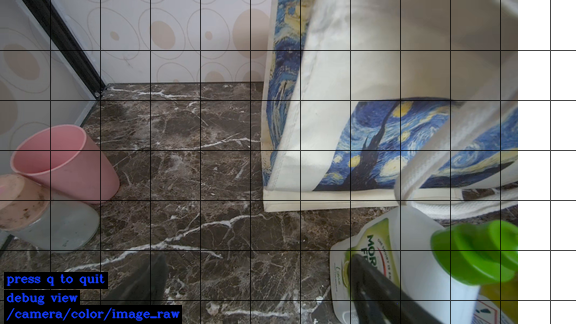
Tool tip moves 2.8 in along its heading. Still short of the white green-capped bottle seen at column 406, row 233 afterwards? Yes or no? No.
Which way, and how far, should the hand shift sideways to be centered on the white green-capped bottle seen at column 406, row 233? 5 in right, more or less.
